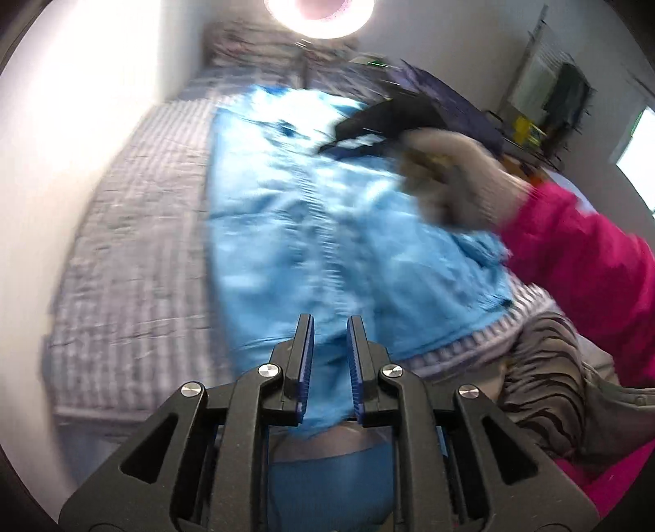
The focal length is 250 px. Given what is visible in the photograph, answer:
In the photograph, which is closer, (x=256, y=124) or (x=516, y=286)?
(x=516, y=286)

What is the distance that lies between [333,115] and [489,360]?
2.038 feet

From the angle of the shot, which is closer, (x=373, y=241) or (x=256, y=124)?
(x=373, y=241)

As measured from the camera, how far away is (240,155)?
1.275 ft

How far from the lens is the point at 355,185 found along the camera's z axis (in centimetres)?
40.3

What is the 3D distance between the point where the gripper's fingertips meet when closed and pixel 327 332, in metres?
0.128

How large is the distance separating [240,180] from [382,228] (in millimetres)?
224

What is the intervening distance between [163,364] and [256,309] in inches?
4.55

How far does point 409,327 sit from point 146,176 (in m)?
0.462

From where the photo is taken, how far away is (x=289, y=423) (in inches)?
2.59

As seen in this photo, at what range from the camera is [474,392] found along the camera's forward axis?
6.2cm

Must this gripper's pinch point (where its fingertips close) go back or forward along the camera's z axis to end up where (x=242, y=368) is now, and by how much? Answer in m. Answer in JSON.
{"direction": "forward", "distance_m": 0.084}

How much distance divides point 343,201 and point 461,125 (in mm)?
370

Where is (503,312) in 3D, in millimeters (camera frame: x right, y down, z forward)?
(266, 76, 309)

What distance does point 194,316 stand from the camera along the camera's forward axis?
232mm

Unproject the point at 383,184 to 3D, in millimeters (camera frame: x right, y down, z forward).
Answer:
(98, -135, 422)

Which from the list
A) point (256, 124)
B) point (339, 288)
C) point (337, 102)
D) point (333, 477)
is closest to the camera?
point (339, 288)

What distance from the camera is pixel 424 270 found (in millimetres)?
323

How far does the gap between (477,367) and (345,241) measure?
0.830ft

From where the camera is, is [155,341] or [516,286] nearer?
[155,341]

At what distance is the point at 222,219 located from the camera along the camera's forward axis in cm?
30.3

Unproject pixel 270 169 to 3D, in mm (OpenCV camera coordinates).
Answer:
(-91, -148, 381)

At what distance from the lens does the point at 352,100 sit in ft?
2.015

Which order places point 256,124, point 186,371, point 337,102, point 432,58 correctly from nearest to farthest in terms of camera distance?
point 186,371, point 256,124, point 337,102, point 432,58

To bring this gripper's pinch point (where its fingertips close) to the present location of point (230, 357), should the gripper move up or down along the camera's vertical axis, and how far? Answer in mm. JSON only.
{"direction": "down", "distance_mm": 57}

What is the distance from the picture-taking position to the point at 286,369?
7.9 centimetres

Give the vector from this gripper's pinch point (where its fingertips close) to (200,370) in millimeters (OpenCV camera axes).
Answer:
(-121, 69, 73)
